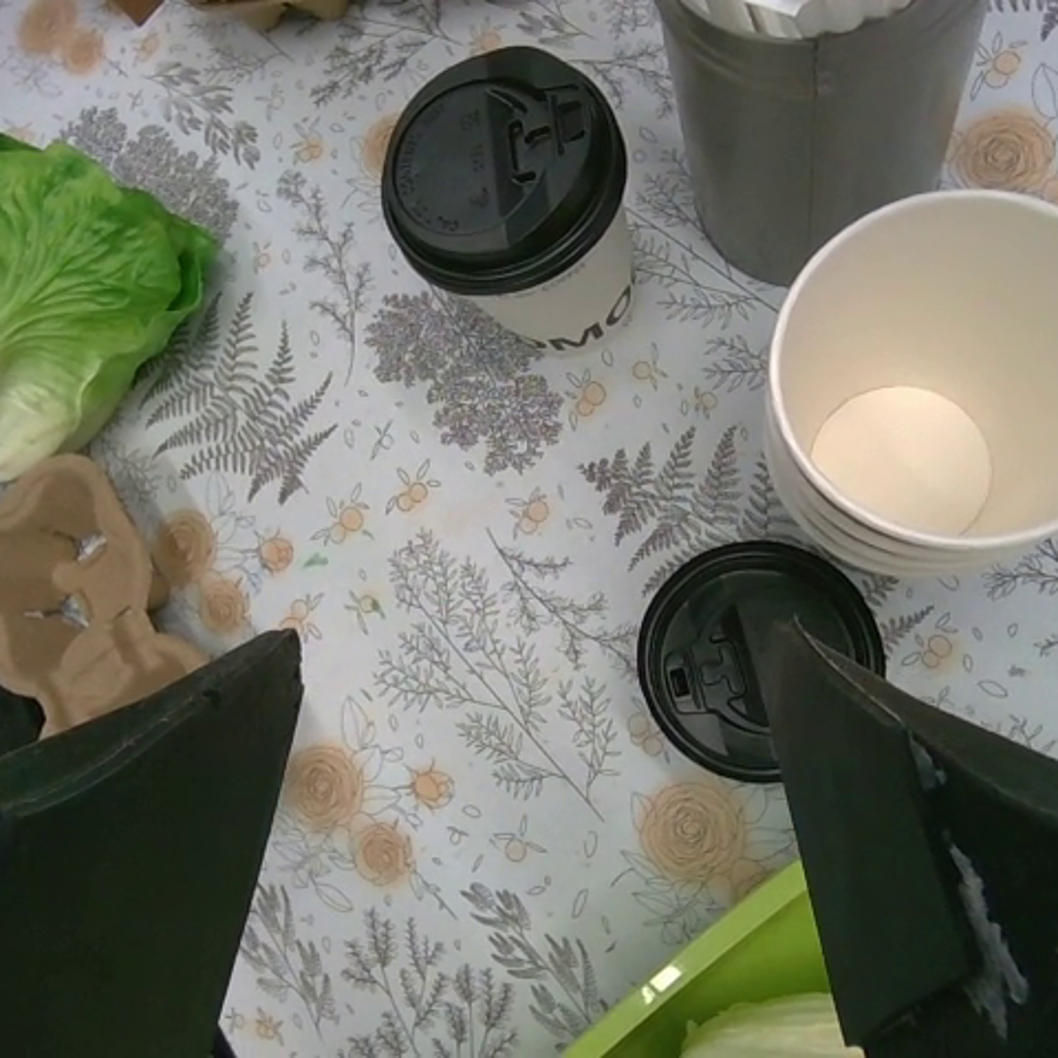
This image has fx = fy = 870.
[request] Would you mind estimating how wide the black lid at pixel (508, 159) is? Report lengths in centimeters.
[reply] 8.7 centimeters
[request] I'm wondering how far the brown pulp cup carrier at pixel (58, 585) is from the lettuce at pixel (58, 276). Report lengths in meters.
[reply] 0.164 meters
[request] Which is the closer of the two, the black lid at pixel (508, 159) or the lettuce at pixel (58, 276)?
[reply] the black lid
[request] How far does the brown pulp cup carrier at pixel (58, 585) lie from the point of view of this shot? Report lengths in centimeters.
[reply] 46.0 centimeters
